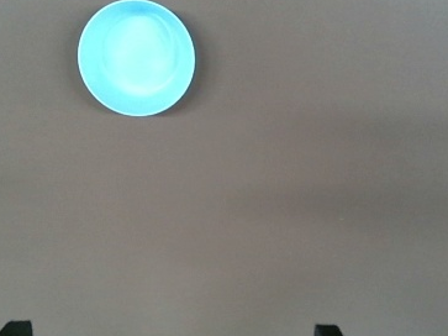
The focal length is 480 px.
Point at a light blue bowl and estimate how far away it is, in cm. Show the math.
Location: (136, 51)
Edge pixels: (78, 57), (194, 57)
Apparent span = 194 − 78 = 116 px
Real span ≈ 12.1 cm
Distance from the camera = focal length × real span ÷ apparent span = 480 × 12.1 ÷ 116 = 50.1 cm
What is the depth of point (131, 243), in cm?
61.1
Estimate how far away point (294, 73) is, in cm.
54.5
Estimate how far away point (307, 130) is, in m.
0.57
